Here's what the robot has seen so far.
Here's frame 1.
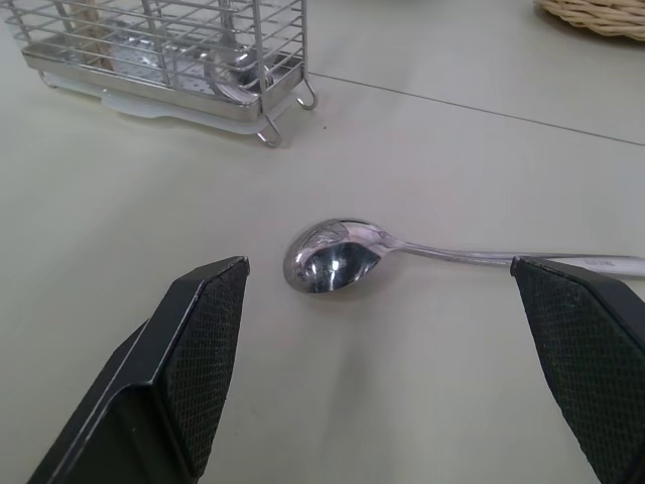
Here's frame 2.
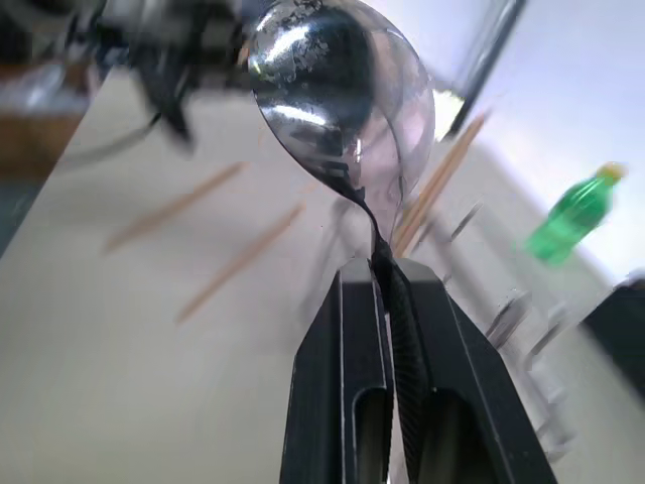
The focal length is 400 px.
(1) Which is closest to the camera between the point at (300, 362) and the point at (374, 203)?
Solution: The point at (300, 362).
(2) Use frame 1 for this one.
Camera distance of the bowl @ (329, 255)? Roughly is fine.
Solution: 17 cm.
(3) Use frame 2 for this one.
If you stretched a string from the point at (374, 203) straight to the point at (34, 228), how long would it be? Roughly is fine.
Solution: 44 cm.
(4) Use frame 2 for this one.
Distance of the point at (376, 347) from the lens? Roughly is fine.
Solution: 6 cm.
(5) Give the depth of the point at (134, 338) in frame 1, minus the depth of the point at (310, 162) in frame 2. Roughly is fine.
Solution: -5 cm.
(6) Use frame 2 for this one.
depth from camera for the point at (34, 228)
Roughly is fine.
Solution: 41 cm.
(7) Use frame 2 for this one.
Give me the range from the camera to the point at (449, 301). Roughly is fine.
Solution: 7 cm.
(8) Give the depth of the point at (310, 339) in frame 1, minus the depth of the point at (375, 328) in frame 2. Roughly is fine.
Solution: 9 cm.
